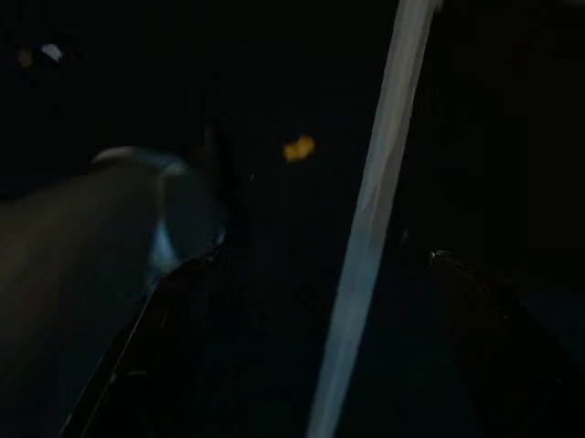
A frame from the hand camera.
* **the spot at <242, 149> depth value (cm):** 66.4
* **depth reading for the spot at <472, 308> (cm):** 8.6
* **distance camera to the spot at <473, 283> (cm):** 8.6
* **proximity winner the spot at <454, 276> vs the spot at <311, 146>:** spot at <454, 276>
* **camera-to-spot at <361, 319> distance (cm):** 66.2
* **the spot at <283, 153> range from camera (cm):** 66.2
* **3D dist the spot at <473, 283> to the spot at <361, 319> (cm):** 60.7
